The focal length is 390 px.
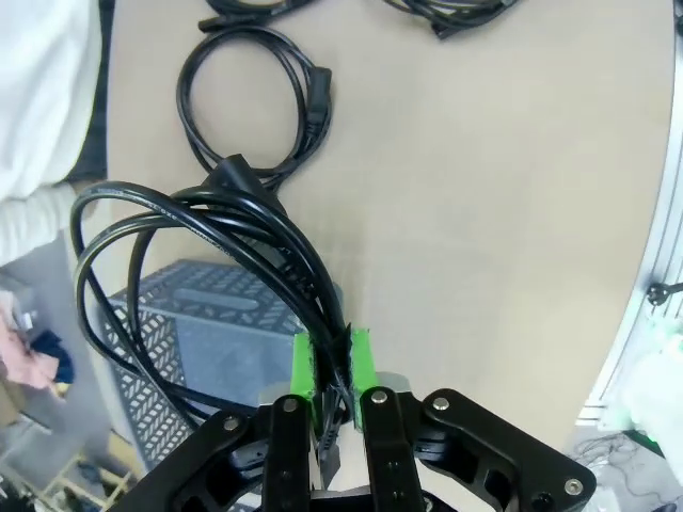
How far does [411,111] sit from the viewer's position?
1.040 ft

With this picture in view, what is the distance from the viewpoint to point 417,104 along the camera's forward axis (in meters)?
0.314

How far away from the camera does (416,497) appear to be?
2.63 inches

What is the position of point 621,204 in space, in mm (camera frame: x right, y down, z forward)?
(271, -56, 305)

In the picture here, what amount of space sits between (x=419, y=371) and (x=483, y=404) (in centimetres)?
9.1

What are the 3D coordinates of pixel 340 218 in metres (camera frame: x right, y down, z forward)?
(-0.002, -0.041, 0.363)

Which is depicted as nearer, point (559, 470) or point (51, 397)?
point (559, 470)

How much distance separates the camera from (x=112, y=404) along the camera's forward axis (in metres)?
1.924

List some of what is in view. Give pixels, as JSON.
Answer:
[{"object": "coiled black cable", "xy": [213, 224]}]

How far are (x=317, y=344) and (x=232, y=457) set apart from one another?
0.057 m

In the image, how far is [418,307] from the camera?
15.00 inches

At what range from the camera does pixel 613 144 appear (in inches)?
11.35

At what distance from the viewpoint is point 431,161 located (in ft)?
1.081

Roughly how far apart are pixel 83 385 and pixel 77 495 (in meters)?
0.946

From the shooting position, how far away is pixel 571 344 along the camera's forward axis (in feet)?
1.194

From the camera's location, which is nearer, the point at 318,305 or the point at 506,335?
the point at 318,305

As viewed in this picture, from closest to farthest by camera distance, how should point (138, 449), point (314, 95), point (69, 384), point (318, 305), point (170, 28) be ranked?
point (318, 305) < point (314, 95) < point (170, 28) < point (138, 449) < point (69, 384)

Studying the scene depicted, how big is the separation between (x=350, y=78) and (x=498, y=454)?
31.6 centimetres
